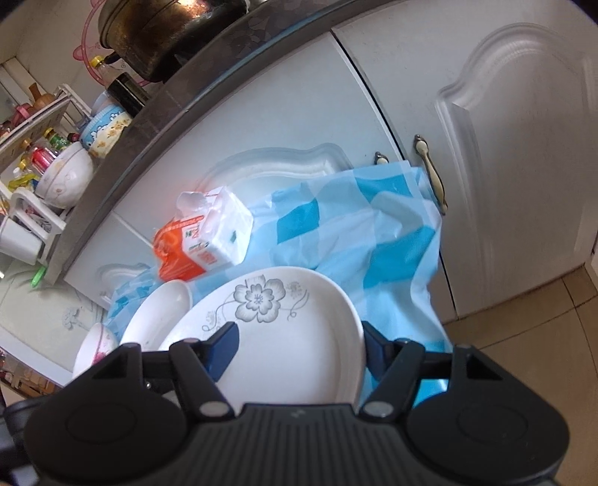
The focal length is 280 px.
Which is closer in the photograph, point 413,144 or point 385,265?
point 385,265

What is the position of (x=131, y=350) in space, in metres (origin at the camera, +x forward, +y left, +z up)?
(0.078, 0.055, -0.030)

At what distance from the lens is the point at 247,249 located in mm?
330

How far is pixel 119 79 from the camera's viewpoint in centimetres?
42.9

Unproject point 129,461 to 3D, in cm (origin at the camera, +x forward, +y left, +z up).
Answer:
(3.5, 3.1, -3.7)

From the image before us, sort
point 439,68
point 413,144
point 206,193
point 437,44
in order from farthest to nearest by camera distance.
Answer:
point 206,193, point 413,144, point 439,68, point 437,44

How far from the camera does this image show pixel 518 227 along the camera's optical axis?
1.206 ft

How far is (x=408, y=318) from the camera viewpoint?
0.579 feet

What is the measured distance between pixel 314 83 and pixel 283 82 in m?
0.032

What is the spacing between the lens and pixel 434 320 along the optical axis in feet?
0.555

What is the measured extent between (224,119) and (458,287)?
0.521 m

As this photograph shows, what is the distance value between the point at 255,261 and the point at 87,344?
36.9cm

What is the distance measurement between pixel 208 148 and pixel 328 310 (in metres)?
0.256

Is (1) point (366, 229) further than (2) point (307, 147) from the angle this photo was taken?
No

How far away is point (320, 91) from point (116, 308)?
1.858 ft

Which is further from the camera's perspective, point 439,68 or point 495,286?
point 495,286

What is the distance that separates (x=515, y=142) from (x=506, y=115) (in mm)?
45

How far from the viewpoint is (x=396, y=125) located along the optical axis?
0.275 m

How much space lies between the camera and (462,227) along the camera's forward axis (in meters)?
0.383

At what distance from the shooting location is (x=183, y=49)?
339 millimetres

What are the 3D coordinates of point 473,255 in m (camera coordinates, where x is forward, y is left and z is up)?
(0.431, -0.316, 0.010)

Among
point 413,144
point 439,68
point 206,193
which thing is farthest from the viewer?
point 206,193

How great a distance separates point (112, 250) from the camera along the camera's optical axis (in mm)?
463
